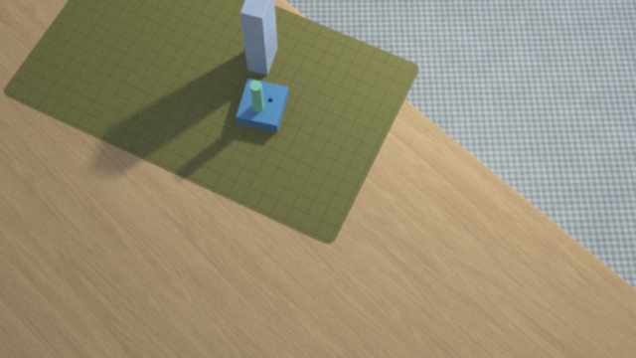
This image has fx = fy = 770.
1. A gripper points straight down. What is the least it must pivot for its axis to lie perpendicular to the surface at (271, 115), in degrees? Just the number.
0
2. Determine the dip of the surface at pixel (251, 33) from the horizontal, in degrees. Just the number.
90
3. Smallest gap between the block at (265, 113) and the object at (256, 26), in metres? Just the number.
0.024
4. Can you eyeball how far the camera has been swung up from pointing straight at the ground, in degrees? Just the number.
23
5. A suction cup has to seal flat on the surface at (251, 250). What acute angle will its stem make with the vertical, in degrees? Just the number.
0
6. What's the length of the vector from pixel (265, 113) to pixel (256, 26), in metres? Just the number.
0.136
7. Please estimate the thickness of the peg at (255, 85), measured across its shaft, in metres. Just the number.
0.017
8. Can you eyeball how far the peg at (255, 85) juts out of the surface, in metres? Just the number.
0.066
